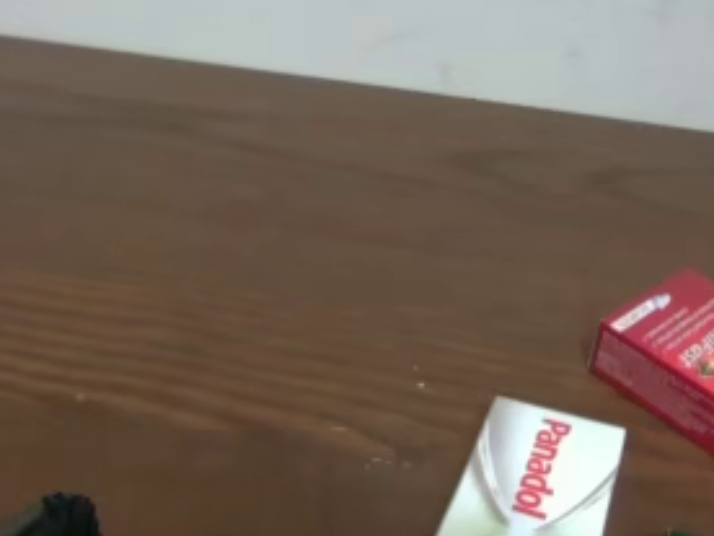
Prompt: How far away from the viewer does the spot at (205, 55) sit? Reply in plain English.
Response: Depth: 63.1cm.

Prompt: Find the distance between the spot at (125, 480) and the camera. Reply in plain English.
Response: Somewhere near 31.7cm.

Prompt: Give me the range from the camera to the spot at (259, 345). Reply in plain English.
Response: About 37.8cm.

Prompt: Is it more than 89cm from the camera to the spot at (565, 255)? Return a boolean.
Response: false

